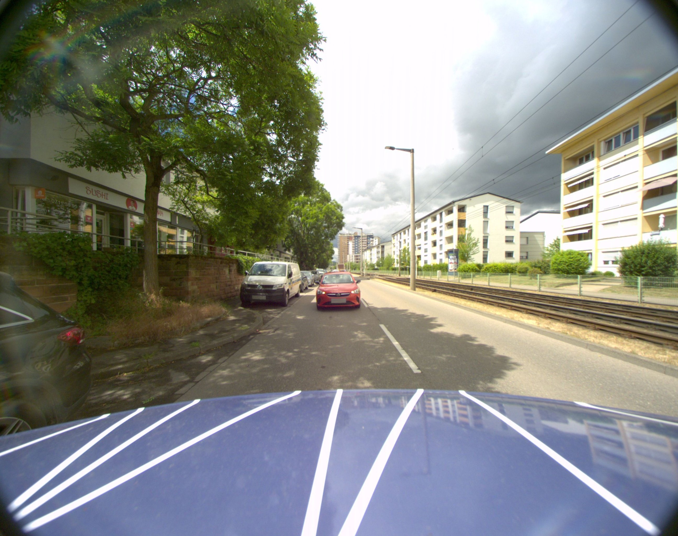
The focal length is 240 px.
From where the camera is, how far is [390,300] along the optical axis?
12.2m

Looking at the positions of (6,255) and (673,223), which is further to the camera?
(673,223)

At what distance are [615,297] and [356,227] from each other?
38290mm

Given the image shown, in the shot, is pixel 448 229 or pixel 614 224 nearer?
pixel 614 224

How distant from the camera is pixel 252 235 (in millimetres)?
7707

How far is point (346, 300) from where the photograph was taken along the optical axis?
28.3ft

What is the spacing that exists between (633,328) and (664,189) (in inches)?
886

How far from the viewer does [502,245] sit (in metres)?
42.8

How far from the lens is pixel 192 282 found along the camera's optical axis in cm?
795

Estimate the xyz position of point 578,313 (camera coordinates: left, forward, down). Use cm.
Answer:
(-841, 842, 152)

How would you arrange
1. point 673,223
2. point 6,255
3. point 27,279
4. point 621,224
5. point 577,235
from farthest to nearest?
point 577,235, point 621,224, point 673,223, point 27,279, point 6,255

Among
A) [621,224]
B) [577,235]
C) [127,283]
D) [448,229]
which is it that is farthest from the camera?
[448,229]

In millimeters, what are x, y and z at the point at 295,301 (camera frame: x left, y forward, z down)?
(2334, 12495, 1620)

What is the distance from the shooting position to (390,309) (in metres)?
9.34

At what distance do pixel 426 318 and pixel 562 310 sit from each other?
6.70 metres

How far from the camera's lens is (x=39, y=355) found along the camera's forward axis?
185cm

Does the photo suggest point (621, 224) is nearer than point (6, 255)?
No

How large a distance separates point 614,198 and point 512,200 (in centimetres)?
2289

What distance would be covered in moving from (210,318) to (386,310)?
609 centimetres

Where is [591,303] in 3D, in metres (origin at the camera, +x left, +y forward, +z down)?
(-11.25, 10.69, 1.49)

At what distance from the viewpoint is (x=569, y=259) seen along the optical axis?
823 inches

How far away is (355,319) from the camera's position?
7.81 meters

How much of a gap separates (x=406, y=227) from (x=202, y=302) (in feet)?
224
